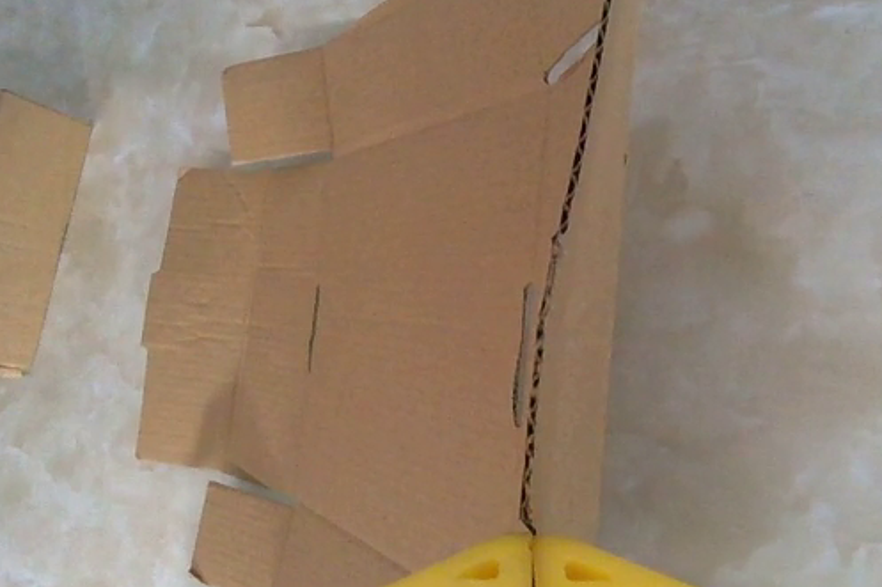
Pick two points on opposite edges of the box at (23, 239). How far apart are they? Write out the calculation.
Actual span ≈ 15.6 cm
Opposite edges: (23, 100), (23, 373)
Apparent span = 373 - 100 = 273 px
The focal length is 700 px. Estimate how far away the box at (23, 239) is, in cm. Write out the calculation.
Depth = focal length · actual span / apparent span = 700 · 15.6 / 273 = 40.0 cm
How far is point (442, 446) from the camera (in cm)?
23.9
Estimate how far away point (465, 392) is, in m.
0.235
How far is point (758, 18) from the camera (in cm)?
26.3
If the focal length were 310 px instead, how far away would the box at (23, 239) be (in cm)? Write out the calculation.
Depth = focal length · actual span / apparent span = 310 · 15.6 / 273 = 17.7 cm
